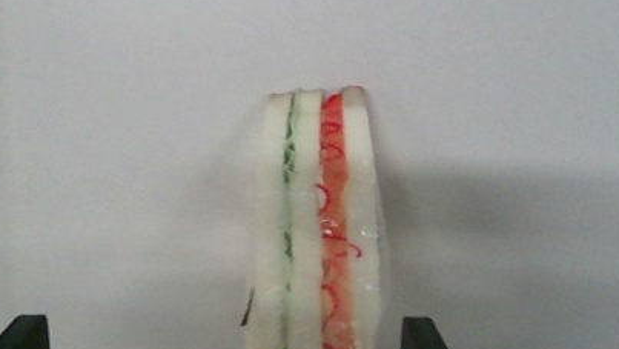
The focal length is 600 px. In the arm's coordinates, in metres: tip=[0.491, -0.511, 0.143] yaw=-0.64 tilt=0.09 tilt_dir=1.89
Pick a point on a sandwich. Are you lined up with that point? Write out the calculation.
Sandwich: pixel (317, 272)
Spot straight below the gripper: (254, 252)
Error right in the picture ≈ 0.024 m
Error up in the picture ≈ -0.006 m
Picture right, in the arm's axes = (cos(yaw), sin(yaw)) = (cos(-0.64), sin(-0.64)) = (0.802, -0.597)
Picture up, in the arm's axes = (-sin(yaw), cos(yaw)) = (0.597, 0.802)
Move = error right × picture right + error up × picture up = 0.024 × (0.802, -0.597) + (-0.006) × (0.597, 0.802) = (0.016, -0.019) m
Goal = tip + move = (0.491, -0.511) + (0.016, -0.019) = (0.507, -0.530) m
Length of the move = √(0.016² + (-0.019)²) = 0.025 m
Lined up (within 0.02 m)? 0.025 ≥ 0.02, so no
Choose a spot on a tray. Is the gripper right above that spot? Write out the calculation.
Tray: pixel (88, 66)
Spot straight below the gripper: (254, 252)
Error right in the picture ≈ -0.088 m
Error up in the picture ≈ 0.070 m
Picture right, in the arm's axes = (cos(yaw), sin(yaw)) = (cos(-0.64), sin(-0.64)) = (0.802, -0.597)
Picture up, in the arm's axes = (-sin(yaw), cos(yaw)) = (0.597, 0.802)
Move = error right × picture right + error up × picture up = -0.088 × (0.802, -0.597) + 0.070 × (0.597, 0.802) = (-0.029, 0.109) m
Goal = tip + move = (0.491, -0.511) + (-0.029, 0.109) = (0.462, -0.402) m
Length of the move = √((-0.029)² + 0.109²) = 0.113 m
Lined up (within 0.02 m)? 0.113 ≥ 0.02, so no
